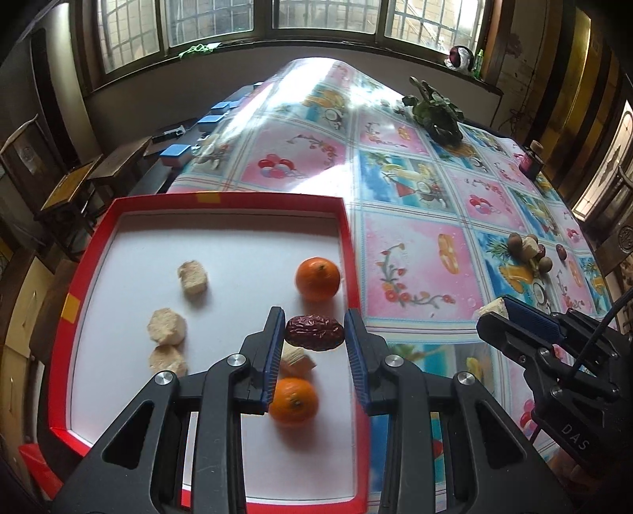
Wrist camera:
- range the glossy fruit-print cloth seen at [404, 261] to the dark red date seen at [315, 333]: 15.0 centimeters.
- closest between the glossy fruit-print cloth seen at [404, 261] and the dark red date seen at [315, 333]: The dark red date.
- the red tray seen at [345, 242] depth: 21.5 centimeters.
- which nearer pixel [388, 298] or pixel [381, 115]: Pixel [388, 298].
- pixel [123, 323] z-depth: 16.3 centimeters.
